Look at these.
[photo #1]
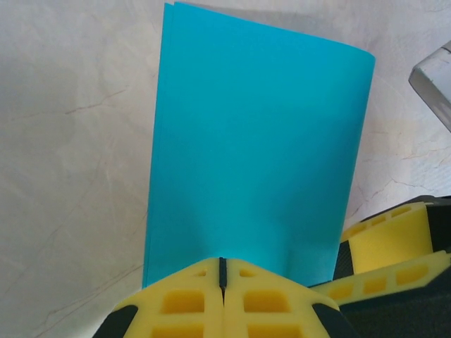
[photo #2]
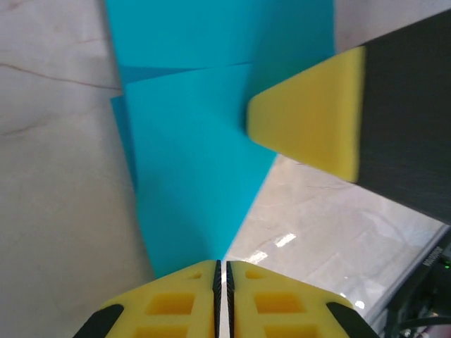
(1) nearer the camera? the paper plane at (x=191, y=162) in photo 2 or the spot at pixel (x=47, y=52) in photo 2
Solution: the spot at pixel (x=47, y=52) in photo 2
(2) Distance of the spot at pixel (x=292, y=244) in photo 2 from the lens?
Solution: about 14 cm
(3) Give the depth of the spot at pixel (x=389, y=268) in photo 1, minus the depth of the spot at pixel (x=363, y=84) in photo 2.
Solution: 2 cm
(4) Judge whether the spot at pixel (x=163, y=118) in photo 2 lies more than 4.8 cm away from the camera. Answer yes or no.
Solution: yes
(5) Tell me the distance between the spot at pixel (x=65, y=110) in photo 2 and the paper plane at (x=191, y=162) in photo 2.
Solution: about 4 cm
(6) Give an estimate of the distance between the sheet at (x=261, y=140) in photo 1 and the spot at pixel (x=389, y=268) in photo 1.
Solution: about 6 cm
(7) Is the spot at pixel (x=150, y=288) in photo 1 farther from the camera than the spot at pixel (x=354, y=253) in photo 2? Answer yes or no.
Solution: no
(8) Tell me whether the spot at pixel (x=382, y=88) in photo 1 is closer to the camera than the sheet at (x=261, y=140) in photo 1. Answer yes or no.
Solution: no
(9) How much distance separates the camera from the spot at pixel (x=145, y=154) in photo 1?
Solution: about 9 cm
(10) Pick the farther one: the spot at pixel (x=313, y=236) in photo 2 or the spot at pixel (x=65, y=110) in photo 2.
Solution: the spot at pixel (x=313, y=236) in photo 2
